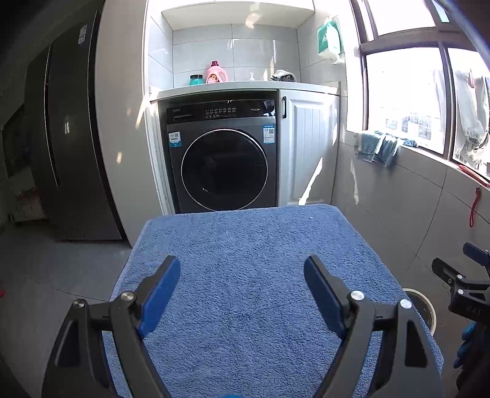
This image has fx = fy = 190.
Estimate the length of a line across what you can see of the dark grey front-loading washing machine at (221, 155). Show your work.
Real span ≈ 58.9 cm
Opposite edges: (170, 159), (276, 152)
Span in pixels = √((276 − 170)² + (159 − 152)²) = 106 px
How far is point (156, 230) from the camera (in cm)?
48.5
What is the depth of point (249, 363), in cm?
19.1
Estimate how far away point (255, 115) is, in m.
0.904
